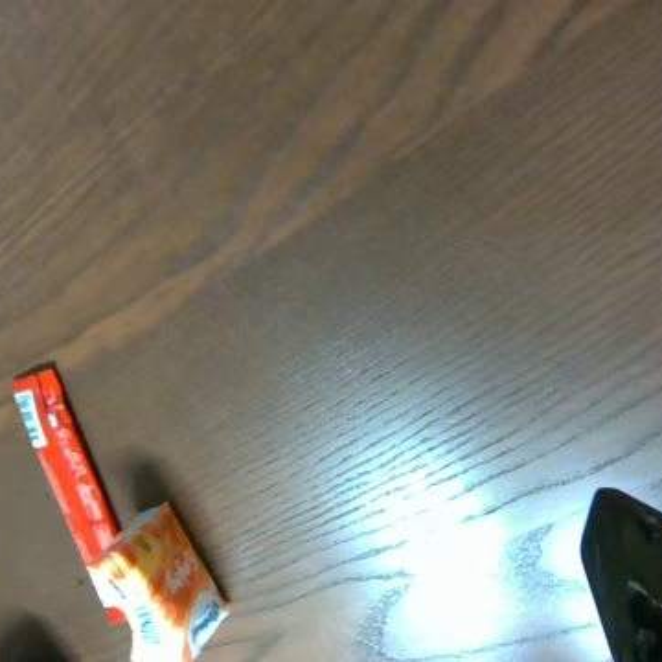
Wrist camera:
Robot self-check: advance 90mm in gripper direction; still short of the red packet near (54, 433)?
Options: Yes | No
Yes
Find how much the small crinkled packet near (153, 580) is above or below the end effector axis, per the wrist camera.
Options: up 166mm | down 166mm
down 166mm
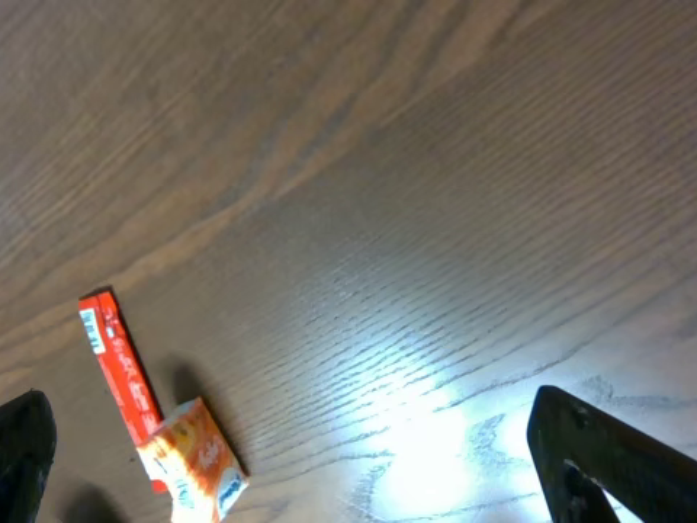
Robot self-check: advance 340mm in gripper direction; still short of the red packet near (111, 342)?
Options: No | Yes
No
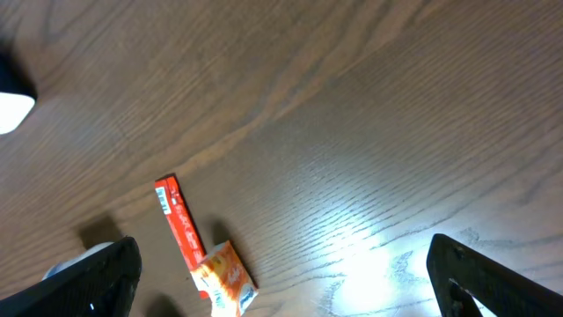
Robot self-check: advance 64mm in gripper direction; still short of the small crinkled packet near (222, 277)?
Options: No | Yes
Yes
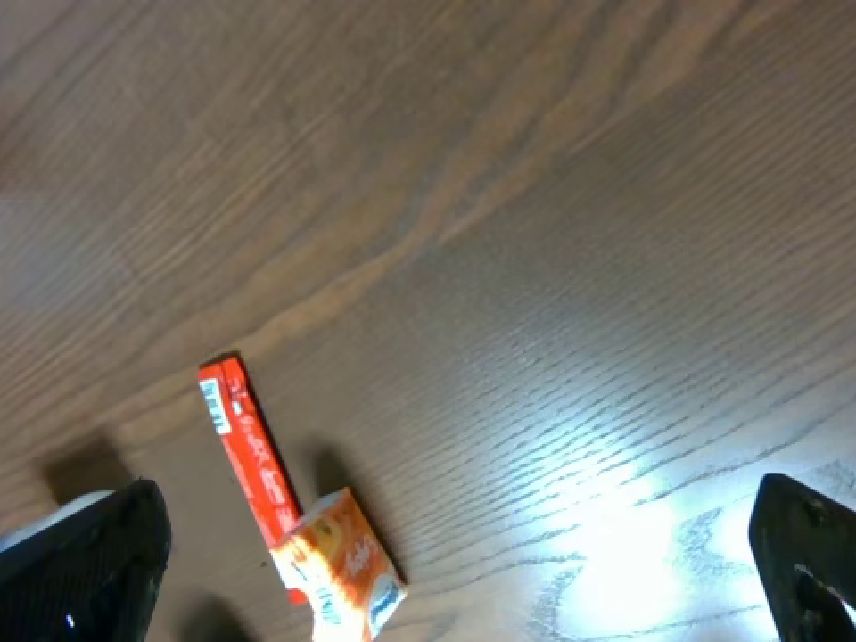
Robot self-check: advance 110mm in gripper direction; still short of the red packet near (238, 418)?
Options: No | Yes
Yes
